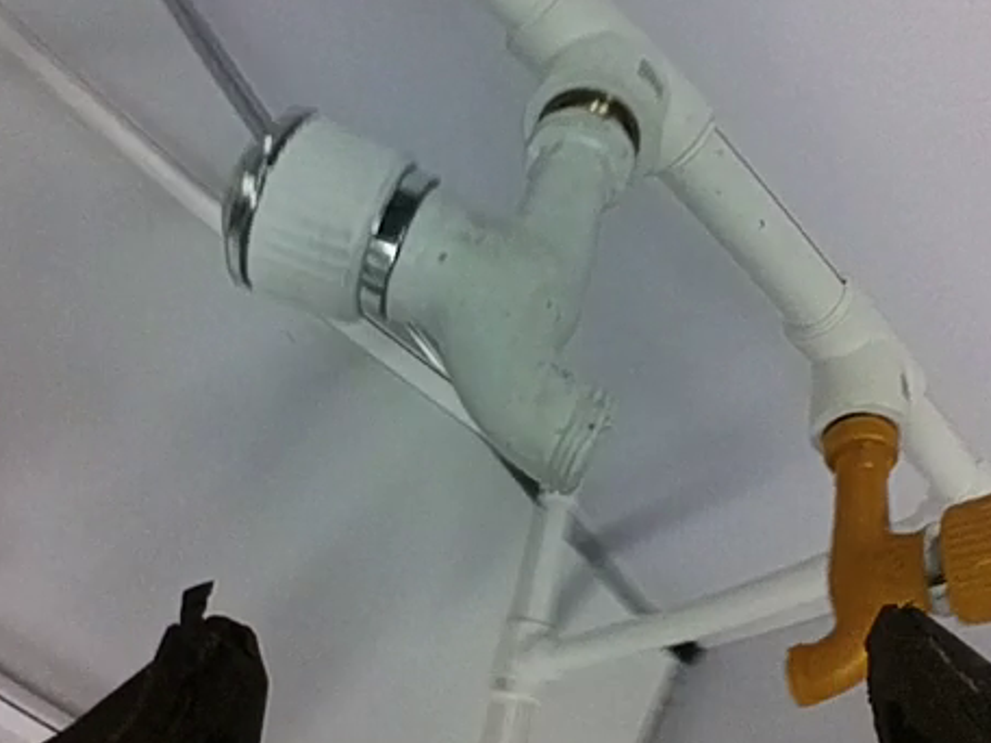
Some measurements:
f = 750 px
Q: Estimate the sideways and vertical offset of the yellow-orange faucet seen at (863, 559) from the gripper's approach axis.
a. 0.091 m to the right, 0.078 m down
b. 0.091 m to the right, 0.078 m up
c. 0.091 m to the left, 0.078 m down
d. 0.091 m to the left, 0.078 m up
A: a.
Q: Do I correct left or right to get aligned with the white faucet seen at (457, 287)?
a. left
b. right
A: a.
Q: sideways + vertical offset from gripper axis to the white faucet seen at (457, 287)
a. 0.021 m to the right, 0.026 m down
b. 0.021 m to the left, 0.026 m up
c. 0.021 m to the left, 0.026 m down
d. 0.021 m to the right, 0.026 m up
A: b.
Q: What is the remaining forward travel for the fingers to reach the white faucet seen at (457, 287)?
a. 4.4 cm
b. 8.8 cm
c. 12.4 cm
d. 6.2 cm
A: d.
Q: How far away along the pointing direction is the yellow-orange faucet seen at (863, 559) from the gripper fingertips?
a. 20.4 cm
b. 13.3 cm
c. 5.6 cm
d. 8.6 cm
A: d.
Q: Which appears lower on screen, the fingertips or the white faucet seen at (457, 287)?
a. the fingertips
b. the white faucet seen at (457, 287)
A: a.
